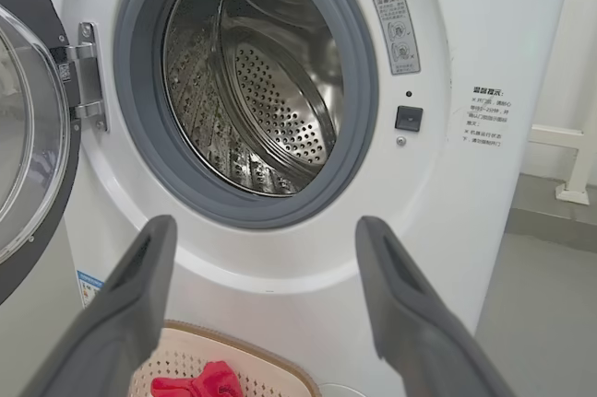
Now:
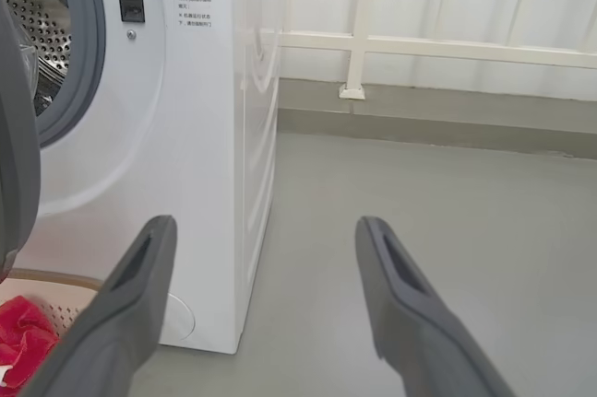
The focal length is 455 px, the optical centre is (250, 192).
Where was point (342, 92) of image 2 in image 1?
[561, 193]
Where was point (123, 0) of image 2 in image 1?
[401, 108]
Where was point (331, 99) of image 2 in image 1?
[546, 198]
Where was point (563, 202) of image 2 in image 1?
out of view
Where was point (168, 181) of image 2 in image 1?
hidden
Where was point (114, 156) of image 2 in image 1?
[349, 251]
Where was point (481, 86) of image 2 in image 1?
out of view
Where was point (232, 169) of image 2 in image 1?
[483, 292]
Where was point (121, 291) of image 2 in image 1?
on the gripper
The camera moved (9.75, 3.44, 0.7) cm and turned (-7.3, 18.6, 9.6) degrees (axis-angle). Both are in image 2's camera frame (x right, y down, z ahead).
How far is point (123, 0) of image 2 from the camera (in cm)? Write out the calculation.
Match in image 1: (401, 108)
Lens distortion: small
With the camera's turn undone = (401, 108) rotated by (7.3, -18.6, -9.6) degrees = (230, 40)
Shift in x = 230 − 123 = 107 px
Pixels from centre = 230 − 250 = -20 px
Depth = (focal length × move right − pixels from centre × move ahead) ÷ shift = (455 × 9.75 − (-20) × 0.7) ÷ 107 = (4436.25 − (-14)) ÷ 107 = 4450.25 ÷ 107 = 41.6 cm
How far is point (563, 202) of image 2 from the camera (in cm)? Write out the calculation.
Match in image 1: out of view, so can't triangulate
Depth ≈ 100.5 cm
